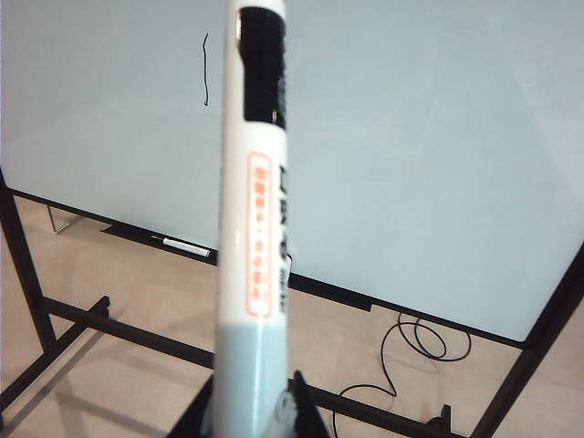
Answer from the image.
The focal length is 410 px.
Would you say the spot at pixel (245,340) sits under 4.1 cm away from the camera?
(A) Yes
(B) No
B
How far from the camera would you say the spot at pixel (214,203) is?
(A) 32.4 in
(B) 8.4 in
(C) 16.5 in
A
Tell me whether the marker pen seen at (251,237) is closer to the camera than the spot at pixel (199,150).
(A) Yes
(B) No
A
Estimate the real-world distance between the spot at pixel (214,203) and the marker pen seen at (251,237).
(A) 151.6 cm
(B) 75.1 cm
B
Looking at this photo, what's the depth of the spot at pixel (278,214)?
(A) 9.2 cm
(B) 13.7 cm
A
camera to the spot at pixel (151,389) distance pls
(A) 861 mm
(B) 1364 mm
B
